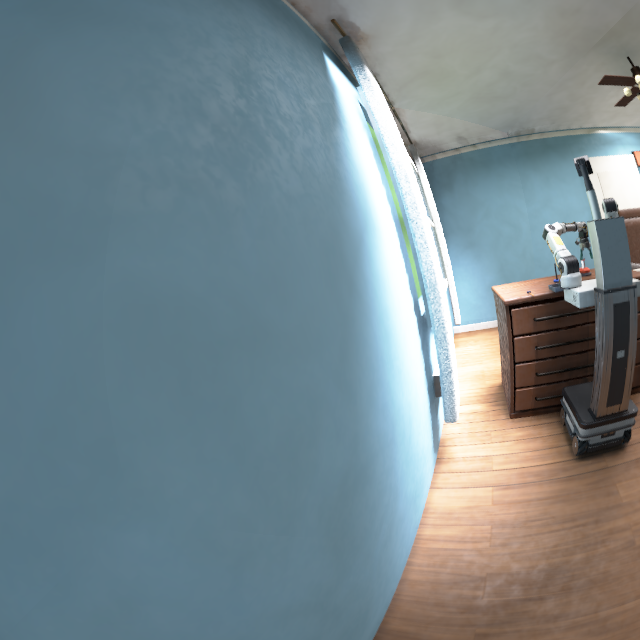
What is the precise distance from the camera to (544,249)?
2893 millimetres

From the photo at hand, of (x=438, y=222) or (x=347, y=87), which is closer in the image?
(x=347, y=87)

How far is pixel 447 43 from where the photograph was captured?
108.1cm

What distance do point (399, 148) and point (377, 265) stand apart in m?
0.711

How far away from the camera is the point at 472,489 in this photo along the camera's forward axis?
1.097 metres

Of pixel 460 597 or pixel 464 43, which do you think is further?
pixel 464 43

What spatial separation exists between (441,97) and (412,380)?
2591mm

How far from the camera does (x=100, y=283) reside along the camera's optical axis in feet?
0.619

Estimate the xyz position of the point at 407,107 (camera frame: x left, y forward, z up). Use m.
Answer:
(-0.844, 2.022, 2.049)

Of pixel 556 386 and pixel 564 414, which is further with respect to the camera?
pixel 556 386

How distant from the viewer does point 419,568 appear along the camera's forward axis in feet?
2.496

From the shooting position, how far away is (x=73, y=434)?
0.477ft

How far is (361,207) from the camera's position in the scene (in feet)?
2.741

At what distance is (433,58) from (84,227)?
240.8cm

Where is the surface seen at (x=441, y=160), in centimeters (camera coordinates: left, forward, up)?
(-176.3, 328.3, 231.4)

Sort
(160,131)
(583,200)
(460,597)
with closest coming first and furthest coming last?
(160,131) → (460,597) → (583,200)

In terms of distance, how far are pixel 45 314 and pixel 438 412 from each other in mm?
1872

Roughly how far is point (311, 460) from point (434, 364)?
1430 mm

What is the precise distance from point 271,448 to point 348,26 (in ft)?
6.609

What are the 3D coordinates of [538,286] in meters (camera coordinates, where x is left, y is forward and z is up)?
(-1.468, 1.444, 0.225)

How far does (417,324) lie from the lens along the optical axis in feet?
4.252

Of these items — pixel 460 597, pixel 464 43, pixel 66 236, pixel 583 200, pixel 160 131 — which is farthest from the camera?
pixel 583 200

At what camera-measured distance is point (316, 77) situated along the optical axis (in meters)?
0.749
